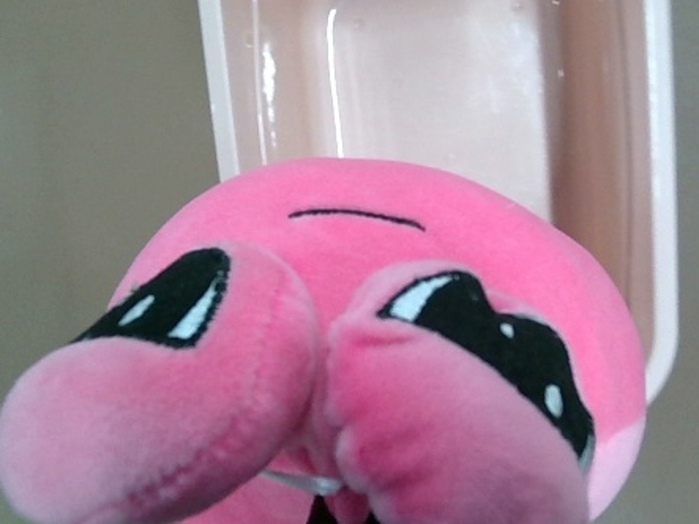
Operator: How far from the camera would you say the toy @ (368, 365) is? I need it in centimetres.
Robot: 10.3
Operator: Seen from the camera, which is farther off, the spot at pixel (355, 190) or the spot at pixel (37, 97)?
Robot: spot at pixel (37, 97)
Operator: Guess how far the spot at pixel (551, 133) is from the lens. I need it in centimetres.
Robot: 42.9
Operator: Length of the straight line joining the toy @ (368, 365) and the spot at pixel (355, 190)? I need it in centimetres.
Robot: 6.3
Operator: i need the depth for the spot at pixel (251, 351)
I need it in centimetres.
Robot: 10.2
